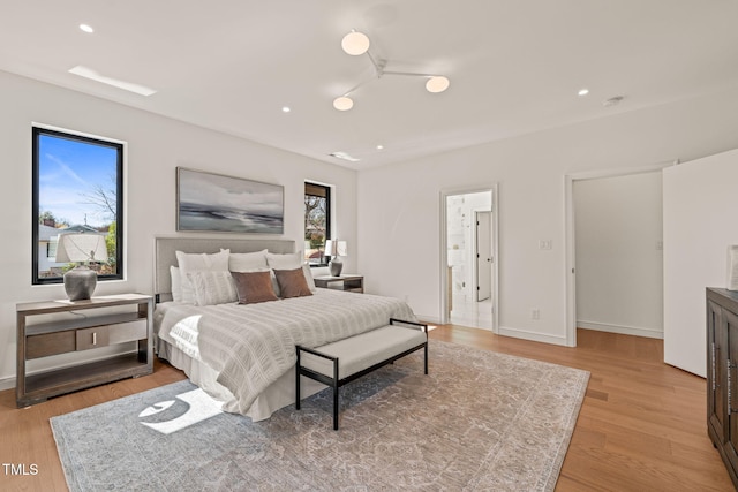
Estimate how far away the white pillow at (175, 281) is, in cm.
353.5
